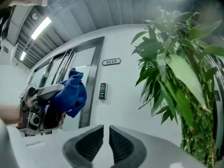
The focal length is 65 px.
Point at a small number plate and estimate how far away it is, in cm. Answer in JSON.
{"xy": [111, 62], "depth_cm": 84.5}
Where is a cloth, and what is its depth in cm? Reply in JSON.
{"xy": [70, 93], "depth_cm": 13.3}
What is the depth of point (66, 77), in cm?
111.1
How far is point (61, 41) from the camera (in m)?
1.698
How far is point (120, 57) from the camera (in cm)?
83.3
